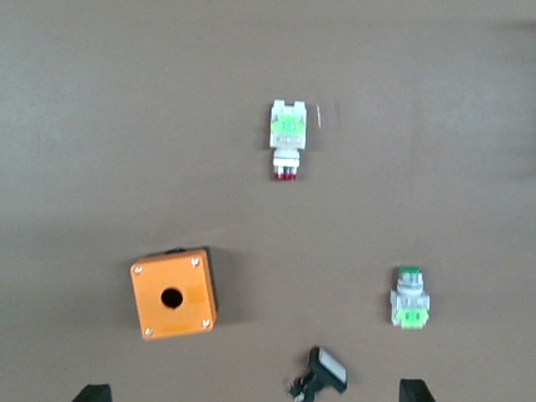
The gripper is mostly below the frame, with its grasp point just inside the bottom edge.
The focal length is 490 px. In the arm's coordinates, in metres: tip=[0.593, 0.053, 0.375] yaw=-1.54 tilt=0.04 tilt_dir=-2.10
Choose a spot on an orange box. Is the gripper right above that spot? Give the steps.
Orange box: pixel (173, 282)
Where the gripper would land: (269, 228)
Gap right in the image ≈ -0.095 m
Gap up in the image ≈ -0.041 m
Image right, in the arm's axes = (cos(yaw), sin(yaw)) = (cos(-1.54), sin(-1.54)) = (0.031, -1.000)
Image up, in the arm's axes = (-sin(yaw), cos(yaw)) = (1.000, 0.031)
Move = gap right × image right + gap up × image up = -0.095 × (0.031, -1.000) + (-0.041) × (1.000, 0.031) = (-0.044, 0.094) m
Target = tip + move = (0.593, 0.053) + (-0.044, 0.094) = (0.549, 0.147) m
Length of the move = √((-0.044)² + 0.094²) = 0.104 m
Lined up (within 0.02 m)? 0.104 ≥ 0.02, so no
